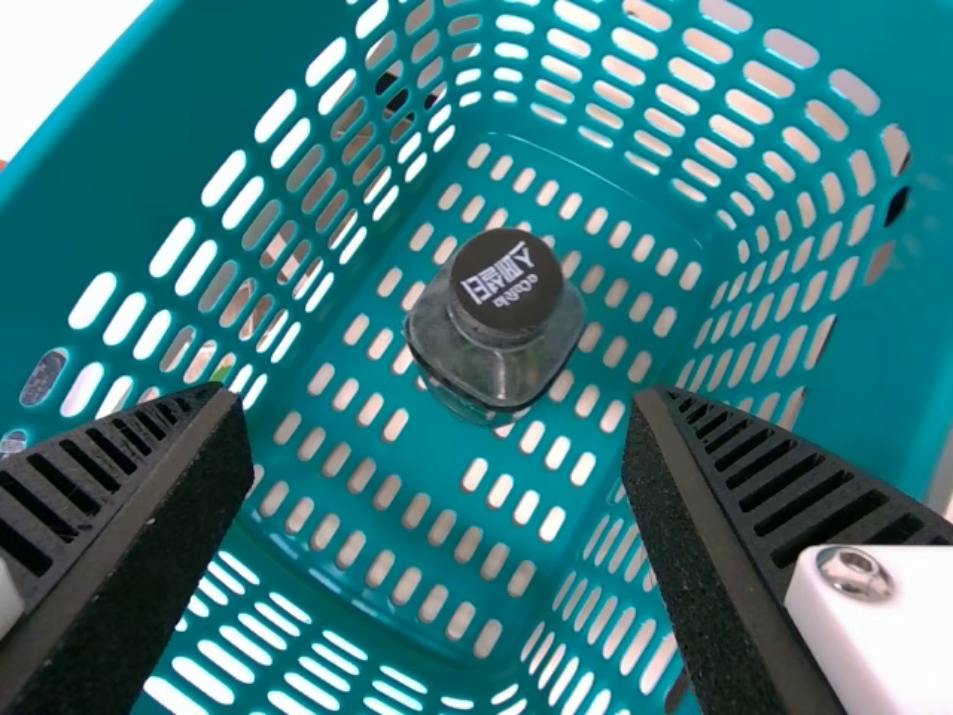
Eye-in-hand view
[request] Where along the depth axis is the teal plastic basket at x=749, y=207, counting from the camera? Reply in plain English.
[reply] The teal plastic basket at x=749, y=207 sits 33.7 cm from the camera.
